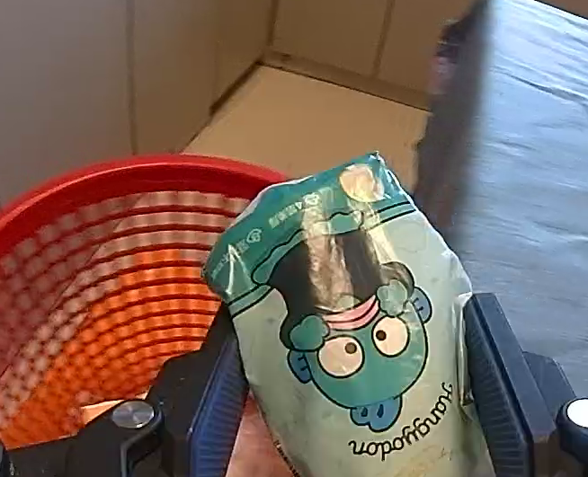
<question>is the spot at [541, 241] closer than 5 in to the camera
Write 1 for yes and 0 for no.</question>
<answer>0</answer>
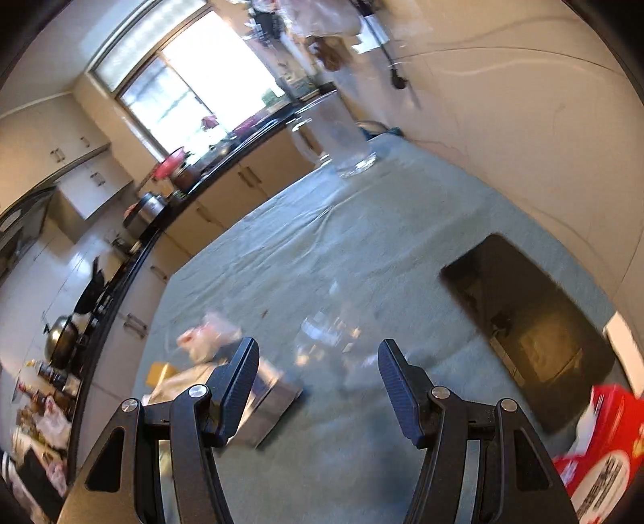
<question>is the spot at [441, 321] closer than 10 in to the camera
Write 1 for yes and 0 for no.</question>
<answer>1</answer>
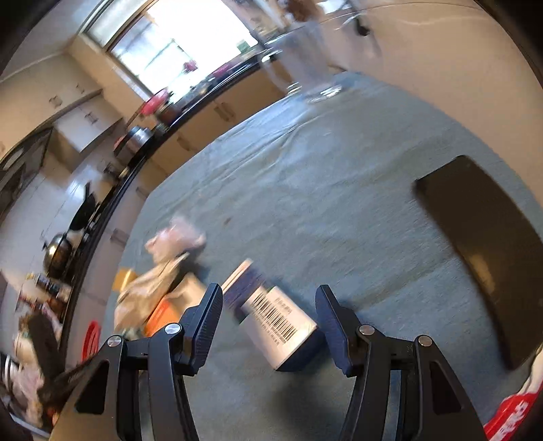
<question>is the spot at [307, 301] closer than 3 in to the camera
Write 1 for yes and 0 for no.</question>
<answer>0</answer>
